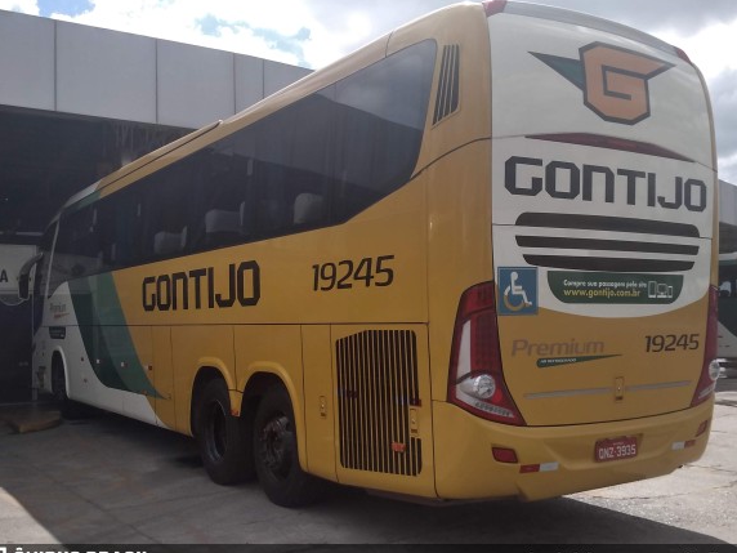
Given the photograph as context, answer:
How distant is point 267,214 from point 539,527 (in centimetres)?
357

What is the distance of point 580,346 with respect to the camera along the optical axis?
5.46m

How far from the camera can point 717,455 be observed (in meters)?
9.84

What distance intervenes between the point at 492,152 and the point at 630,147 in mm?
1199

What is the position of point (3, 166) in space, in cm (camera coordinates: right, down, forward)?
(-804, -241, 1778)

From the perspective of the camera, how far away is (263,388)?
24.7ft

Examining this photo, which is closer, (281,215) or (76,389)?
(281,215)

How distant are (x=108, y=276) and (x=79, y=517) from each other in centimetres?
464

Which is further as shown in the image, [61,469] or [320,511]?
[61,469]

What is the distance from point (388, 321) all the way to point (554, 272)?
1197mm

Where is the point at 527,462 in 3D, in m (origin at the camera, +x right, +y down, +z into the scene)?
(1.02, 1.19, 5.17)

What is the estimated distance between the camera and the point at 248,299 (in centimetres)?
760

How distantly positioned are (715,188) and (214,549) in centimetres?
482

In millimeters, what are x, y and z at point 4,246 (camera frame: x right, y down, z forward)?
(-8163, -665, 18109)

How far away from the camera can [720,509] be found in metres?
7.19

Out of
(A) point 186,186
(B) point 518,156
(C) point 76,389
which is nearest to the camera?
(B) point 518,156

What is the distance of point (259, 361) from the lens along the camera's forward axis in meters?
7.36

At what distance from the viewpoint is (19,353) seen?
18.8 metres

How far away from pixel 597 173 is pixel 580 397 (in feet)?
5.07

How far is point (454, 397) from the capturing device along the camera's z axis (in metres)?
5.18

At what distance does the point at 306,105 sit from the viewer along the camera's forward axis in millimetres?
7050

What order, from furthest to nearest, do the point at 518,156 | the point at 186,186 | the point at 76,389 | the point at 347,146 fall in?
the point at 76,389 → the point at 186,186 → the point at 347,146 → the point at 518,156

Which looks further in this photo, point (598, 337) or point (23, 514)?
point (23, 514)
